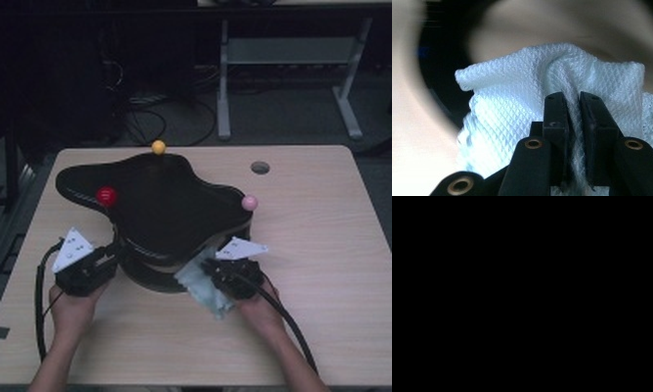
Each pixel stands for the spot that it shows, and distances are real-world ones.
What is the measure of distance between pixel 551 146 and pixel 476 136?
42 millimetres

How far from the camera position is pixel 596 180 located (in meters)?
0.071

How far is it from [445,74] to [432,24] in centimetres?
8.2

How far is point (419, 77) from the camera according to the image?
180 mm

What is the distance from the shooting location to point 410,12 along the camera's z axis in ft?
0.811

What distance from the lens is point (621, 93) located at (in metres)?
0.091

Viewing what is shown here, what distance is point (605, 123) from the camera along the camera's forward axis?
69 mm

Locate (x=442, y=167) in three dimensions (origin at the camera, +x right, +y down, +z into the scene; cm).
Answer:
(-4.5, 3.9, 12.9)

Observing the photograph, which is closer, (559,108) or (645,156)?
(645,156)

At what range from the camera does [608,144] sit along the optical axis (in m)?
0.067

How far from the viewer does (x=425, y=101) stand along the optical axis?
162mm

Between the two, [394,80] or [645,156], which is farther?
[394,80]

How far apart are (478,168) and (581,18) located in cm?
16.9

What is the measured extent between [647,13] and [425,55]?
21.1 cm

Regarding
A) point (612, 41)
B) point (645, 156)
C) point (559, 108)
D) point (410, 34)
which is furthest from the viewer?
point (410, 34)

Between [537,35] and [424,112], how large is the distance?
0.110 meters

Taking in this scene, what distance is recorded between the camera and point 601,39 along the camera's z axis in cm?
17.7

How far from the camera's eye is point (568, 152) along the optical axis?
0.265 feet

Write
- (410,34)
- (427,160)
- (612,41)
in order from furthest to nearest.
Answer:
1. (410,34)
2. (612,41)
3. (427,160)

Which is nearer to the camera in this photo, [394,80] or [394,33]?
[394,80]

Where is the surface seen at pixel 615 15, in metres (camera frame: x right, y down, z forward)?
(0.091, -0.081, 0.197)

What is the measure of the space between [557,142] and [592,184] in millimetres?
20

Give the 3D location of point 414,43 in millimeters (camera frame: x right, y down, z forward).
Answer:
(-98, -50, 209)
